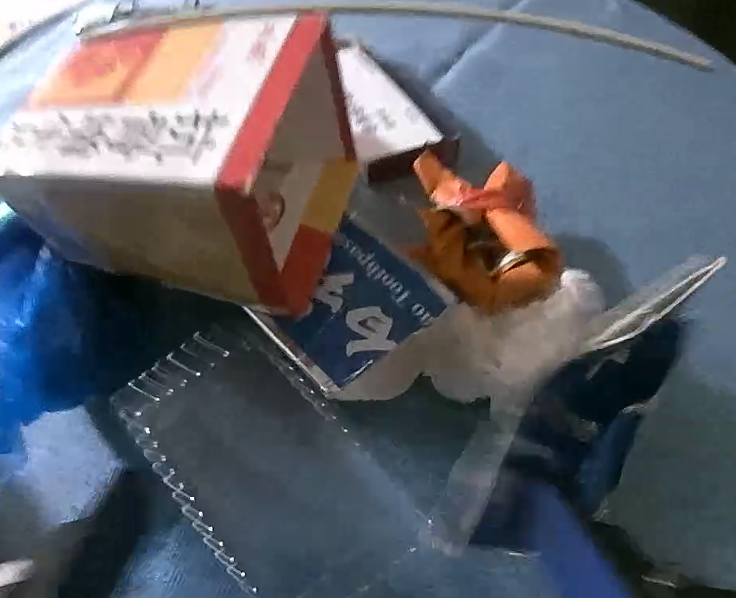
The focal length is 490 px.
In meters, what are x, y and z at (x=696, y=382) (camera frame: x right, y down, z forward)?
(0.130, 0.030, 0.159)

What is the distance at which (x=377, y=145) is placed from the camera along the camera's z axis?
0.20 m

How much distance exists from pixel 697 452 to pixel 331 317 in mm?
141

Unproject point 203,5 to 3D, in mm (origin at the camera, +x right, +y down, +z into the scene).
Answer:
(-137, -258, 354)

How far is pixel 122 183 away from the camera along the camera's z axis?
0.257 feet

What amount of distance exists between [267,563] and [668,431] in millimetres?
142

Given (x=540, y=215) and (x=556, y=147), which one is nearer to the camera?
(x=540, y=215)

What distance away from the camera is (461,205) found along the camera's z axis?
0.17 meters

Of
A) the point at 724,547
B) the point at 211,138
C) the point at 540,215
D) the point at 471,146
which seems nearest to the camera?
the point at 211,138

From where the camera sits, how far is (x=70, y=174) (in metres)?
0.08

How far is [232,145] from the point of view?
76 mm

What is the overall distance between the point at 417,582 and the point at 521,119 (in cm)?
23.0

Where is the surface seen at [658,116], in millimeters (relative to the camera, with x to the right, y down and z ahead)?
(196, -124, 271)

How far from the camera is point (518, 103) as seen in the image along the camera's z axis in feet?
0.85

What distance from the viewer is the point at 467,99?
25.7cm

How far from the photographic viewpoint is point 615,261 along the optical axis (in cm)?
19.2

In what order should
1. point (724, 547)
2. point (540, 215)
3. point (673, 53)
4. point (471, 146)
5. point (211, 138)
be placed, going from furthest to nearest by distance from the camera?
point (673, 53) → point (471, 146) → point (540, 215) → point (724, 547) → point (211, 138)

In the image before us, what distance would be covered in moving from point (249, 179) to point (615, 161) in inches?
9.01

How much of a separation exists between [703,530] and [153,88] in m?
0.20

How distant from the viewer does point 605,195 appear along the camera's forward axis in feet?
0.71

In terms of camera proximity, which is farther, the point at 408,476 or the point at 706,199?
the point at 706,199

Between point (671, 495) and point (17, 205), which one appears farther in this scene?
point (671, 495)
